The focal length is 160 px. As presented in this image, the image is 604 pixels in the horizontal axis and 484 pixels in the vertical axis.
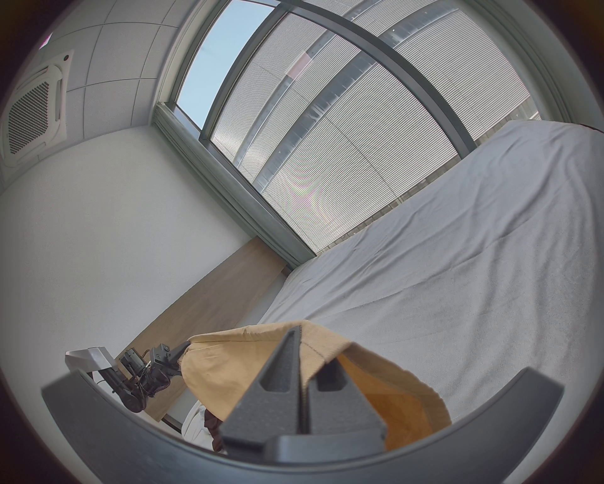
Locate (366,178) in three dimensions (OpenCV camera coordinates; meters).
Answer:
(0.449, -0.432, 1.028)

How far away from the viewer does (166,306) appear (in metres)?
0.806

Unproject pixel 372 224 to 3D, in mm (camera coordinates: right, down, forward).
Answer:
(442, -109, 960)

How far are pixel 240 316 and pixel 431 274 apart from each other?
110.0 cm

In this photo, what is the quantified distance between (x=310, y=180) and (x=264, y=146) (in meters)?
0.497

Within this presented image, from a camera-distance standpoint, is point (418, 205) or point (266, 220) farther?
point (266, 220)

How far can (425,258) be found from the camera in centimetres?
40.2

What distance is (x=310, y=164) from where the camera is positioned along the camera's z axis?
1138 mm

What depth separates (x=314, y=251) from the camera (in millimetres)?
1471

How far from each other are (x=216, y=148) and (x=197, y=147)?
0.734 ft

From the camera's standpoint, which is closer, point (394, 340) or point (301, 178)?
point (394, 340)

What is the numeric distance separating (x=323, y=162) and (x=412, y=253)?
0.899m

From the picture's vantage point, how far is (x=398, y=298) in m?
0.375

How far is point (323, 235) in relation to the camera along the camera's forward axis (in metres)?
1.369

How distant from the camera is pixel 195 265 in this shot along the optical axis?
3.516 ft

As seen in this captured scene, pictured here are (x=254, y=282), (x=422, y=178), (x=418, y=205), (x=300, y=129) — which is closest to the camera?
(x=418, y=205)

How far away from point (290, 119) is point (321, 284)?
1.152 m

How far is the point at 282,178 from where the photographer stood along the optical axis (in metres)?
1.291

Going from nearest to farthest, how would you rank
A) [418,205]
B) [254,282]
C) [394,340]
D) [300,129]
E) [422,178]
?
[394,340]
[418,205]
[422,178]
[300,129]
[254,282]

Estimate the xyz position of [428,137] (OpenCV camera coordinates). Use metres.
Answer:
(0.790, -0.645, 0.737)

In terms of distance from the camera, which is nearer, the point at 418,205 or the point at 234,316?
the point at 418,205

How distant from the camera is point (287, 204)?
138.0 cm

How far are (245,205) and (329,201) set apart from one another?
695 mm
